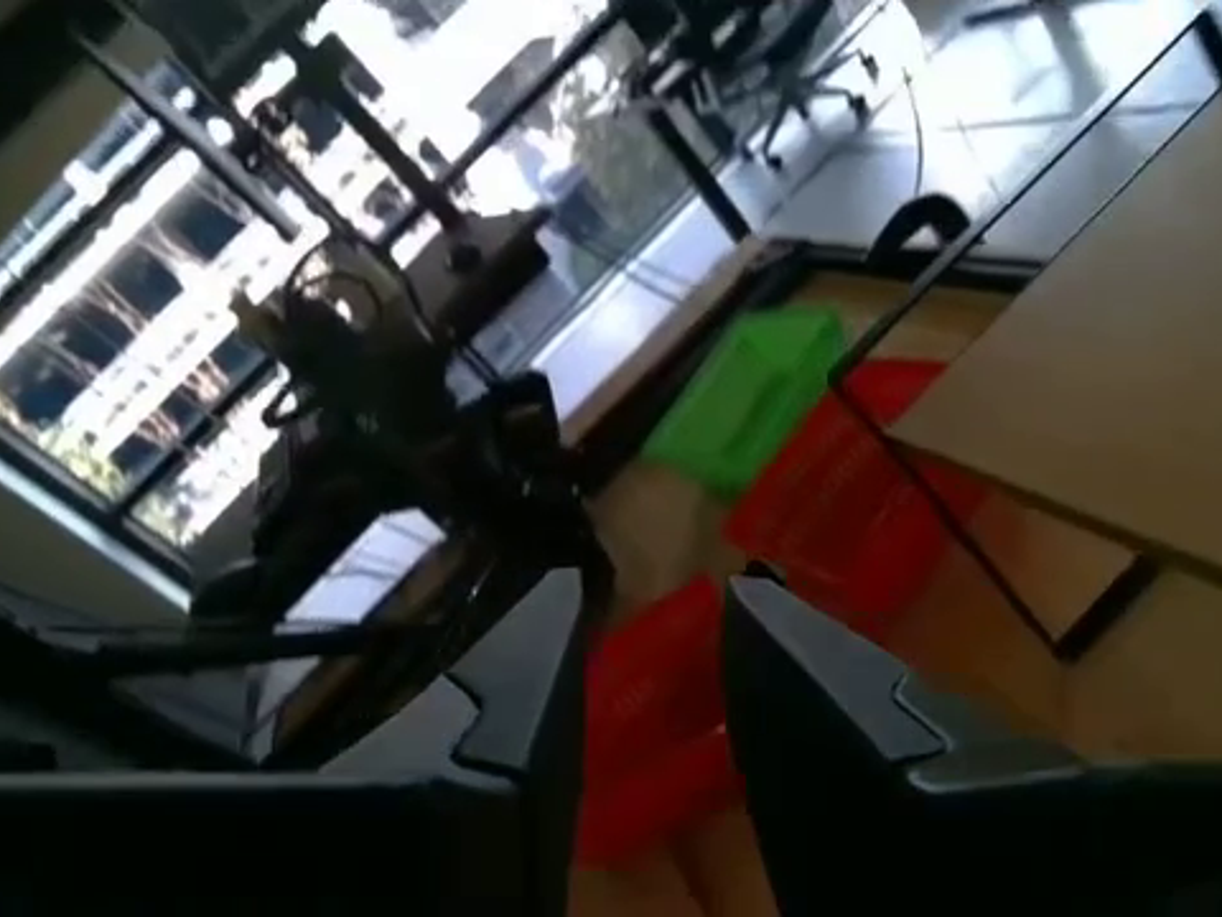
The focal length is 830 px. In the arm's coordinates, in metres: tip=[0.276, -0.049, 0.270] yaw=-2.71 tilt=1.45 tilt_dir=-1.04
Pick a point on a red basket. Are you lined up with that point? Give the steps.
Red basket: at (660, 778)
Going straight down, the gripper lands: below the image
Gap right in the image ≈ -0.154 m
Gap up in the image ≈ 0.204 m
Image right, in the arm's axes = (cos(yaw), sin(yaw)) = (cos(-2.71), sin(-2.71)) = (-0.908, -0.418)
Image up, in the arm's axes = (-sin(yaw), cos(yaw)) = (0.418, -0.908)
Move = gap right × image right + gap up × image up = -0.154 × (-0.908, -0.418) + 0.204 × (0.418, -0.908) = (0.225, -0.121) m
New position = tip + move = (0.276, -0.049) + (0.225, -0.121) = (0.501, -0.170) m
Length of the move = √(0.225² + (-0.121)²) = 0.255 m
Lined up (within 0.02 m)? 0.255 ≥ 0.02, so no
